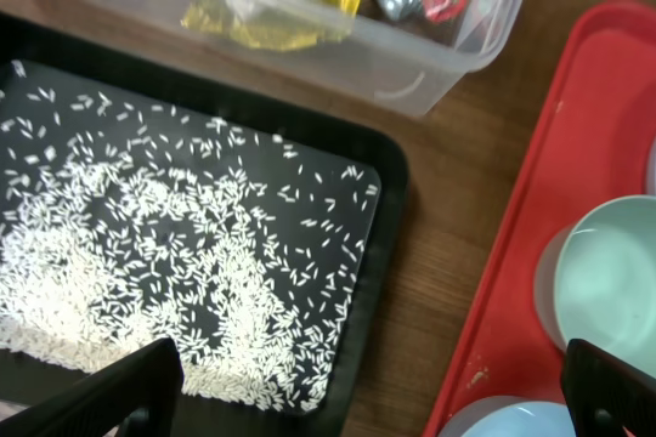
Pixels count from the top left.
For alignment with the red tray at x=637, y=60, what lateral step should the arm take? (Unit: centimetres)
right: 20.1
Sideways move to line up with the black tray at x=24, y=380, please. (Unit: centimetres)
left: 18.5
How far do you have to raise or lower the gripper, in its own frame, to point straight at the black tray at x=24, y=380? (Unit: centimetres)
down: 9.6
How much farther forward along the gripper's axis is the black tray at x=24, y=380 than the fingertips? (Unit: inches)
3.0
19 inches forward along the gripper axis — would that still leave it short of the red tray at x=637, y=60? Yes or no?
No
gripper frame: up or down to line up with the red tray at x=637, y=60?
up
